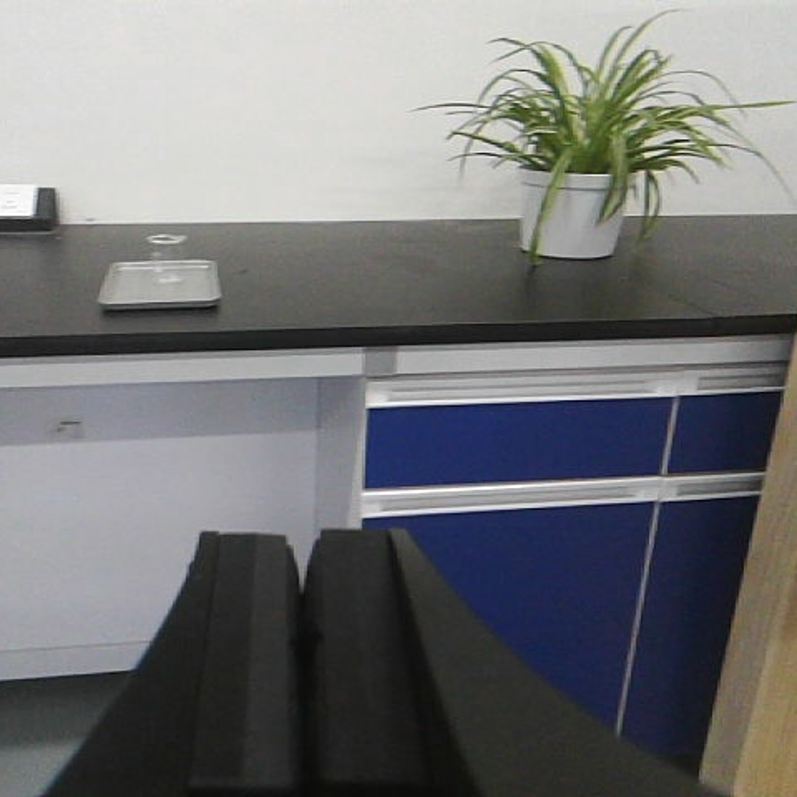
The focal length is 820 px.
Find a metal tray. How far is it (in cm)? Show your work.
Location: (145, 283)
Edges: (101, 286), (217, 282)
Size in pixels = √((217 − 101)² + (286 − 282)²) = 116 px
True size ≈ 15.1 cm
Distance from the camera = focal length × true size ÷ size in pixels = 820 × 15.1 ÷ 116 = 106.7 cm
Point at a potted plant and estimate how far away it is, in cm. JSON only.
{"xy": [591, 133], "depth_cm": 125.2}
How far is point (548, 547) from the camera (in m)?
1.093
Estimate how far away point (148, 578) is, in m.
1.447
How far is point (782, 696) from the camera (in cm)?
101.9
